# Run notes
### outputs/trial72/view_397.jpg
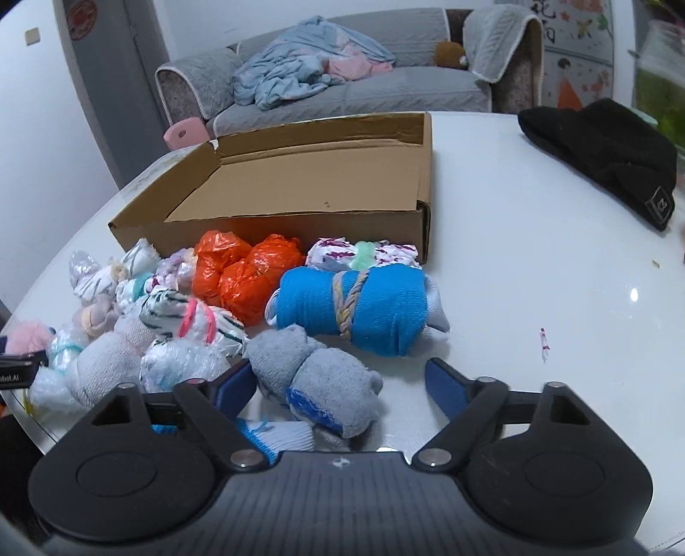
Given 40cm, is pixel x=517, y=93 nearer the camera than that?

No.

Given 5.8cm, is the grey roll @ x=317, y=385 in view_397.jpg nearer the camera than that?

No.

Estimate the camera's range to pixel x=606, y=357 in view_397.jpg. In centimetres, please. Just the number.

13.4

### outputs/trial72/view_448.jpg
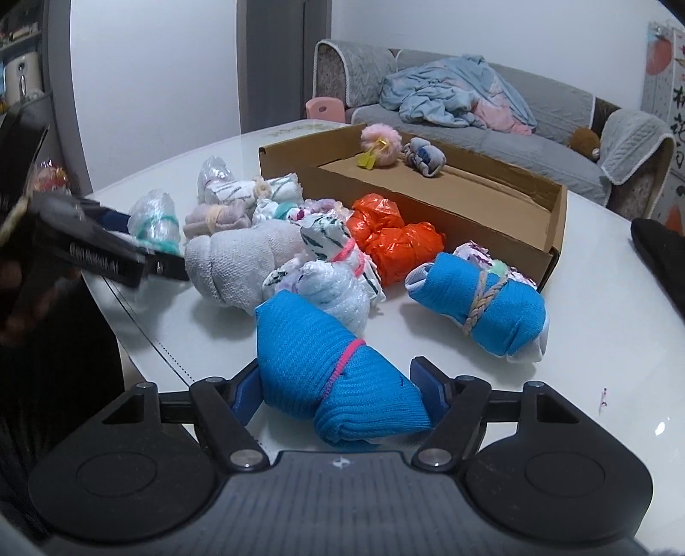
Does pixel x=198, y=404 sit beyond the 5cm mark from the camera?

Yes.

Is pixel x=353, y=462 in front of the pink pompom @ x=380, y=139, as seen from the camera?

Yes.

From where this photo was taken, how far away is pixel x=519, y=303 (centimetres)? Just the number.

15.2

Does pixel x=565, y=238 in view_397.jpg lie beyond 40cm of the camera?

No.

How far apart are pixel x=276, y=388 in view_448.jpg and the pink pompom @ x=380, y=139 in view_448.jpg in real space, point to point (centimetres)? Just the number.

38.6

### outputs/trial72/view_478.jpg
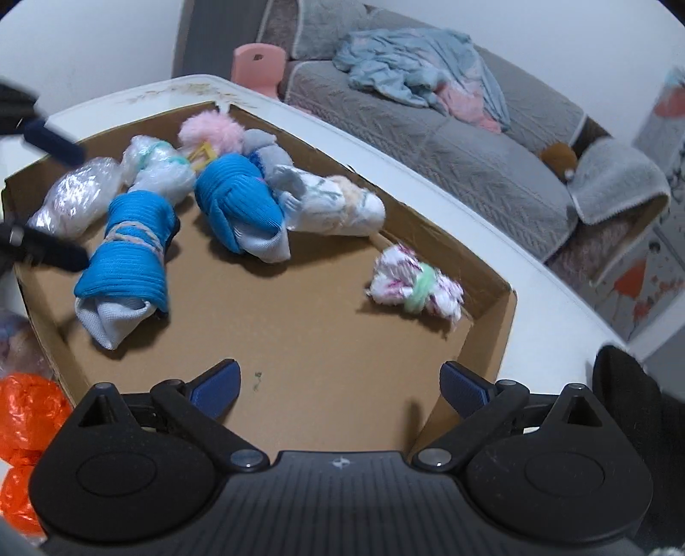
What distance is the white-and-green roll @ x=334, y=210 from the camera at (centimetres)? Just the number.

18.8

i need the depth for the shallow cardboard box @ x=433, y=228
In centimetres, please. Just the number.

21.7

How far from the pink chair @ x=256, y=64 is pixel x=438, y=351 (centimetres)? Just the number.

111.5

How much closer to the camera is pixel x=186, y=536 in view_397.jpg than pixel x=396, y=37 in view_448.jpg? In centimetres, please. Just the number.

146.2

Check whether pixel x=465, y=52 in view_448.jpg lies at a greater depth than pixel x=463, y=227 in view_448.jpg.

Yes.

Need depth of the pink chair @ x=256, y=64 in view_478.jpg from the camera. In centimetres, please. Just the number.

86.2

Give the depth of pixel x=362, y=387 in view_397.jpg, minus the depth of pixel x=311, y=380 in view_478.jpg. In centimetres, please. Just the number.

-4.5

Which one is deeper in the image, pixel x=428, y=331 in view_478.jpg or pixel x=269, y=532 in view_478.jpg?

pixel x=428, y=331 in view_478.jpg

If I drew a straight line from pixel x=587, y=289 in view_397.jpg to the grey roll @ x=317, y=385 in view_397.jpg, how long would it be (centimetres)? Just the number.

19.1

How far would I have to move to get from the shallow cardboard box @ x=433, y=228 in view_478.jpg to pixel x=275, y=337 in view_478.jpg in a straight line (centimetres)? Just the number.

13.2

